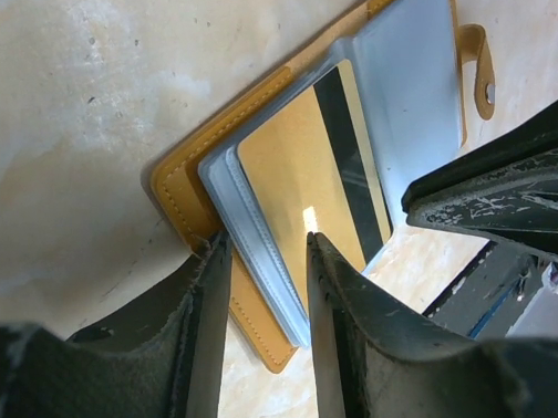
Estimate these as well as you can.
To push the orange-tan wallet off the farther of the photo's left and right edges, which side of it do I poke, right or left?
left
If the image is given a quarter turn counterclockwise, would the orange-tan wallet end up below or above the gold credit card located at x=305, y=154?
below
